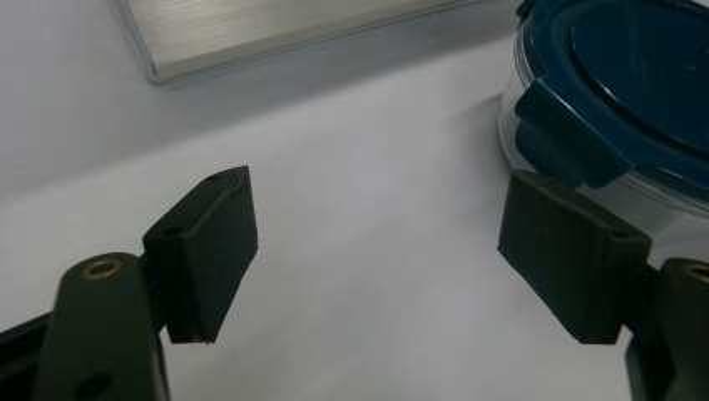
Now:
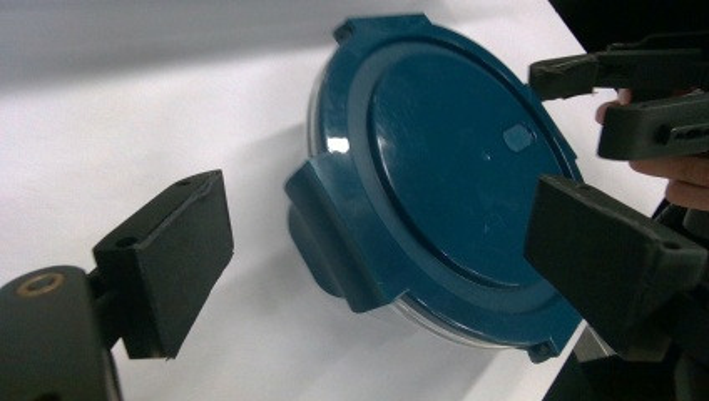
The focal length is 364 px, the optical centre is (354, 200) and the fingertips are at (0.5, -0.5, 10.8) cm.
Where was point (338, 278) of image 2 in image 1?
[576, 165]
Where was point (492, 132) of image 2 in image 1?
[692, 51]
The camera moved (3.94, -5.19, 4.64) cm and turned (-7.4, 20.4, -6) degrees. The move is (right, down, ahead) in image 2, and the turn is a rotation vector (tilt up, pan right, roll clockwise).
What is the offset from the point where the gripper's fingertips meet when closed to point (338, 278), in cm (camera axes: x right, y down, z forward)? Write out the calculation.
Match in image 1: (576, 165)
Lens distortion: small
Corrected for the turn = (576, 165) rotated by (7.4, -20.4, 6) degrees = (431, 139)
Disparity in y = 139 - 278 = -139 px
Pixels from centre = 139 - 200 = -61 px
Depth = (focal length * move down - pixels from centre * move ahead) / disparity = (364 * (-5.19) - (-61) * 4.64) / (-139) = (-1889.16 - (-283.04)) / (-139) = -1606.12 / (-139) = 11.6 cm
Right of the camera = (x - centre x) * depth / focal length = (338 - 354) * 11.6 / 364 = -0.5 cm
Down from the camera = (y - centre y) * depth / focal length = (278 - 200) * 11.6 / 364 = 2.5 cm
Offset = (right, down, depth) - fingertips = (-0.5, 2.5, 11.6) - (0.5, -0.5, 10.8) = (-1.0, 3.0, 0.8) cm
Is that point where the fingertips would close? no
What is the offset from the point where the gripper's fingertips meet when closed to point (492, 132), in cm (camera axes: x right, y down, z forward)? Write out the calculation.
Match in image 1: (692, 51)
Lens distortion: small
Corrected for the turn = (692, 51) rotated by (7.4, -20.4, 6) degrees = (527, 58)
Disparity in y = 58 - 132 = -74 px
Pixels from centre = 58 - 200 = -142 px
Depth = (focal length * move down - pixels from centre * move ahead) / disparity = (364 * (-5.19) - (-142) * 4.64) / (-74) = (-1889.16 - (-658.88)) / (-74) = -1230.28 / (-74) = 16.6 cm
Right of the camera = (x - centre x) * depth / focal length = (492 - 354) * 16.6 / 364 = 6.3 cm
Down from the camera = (y - centre y) * depth / focal length = (132 - 200) * 16.6 / 364 = -3.1 cm
Offset = (right, down, depth) - fingertips = (6.3, -3.1, 16.6) - (0.5, -0.5, 10.8) = (5.8, -2.6, 5.8) cm
Is that point where the fingertips would close? no
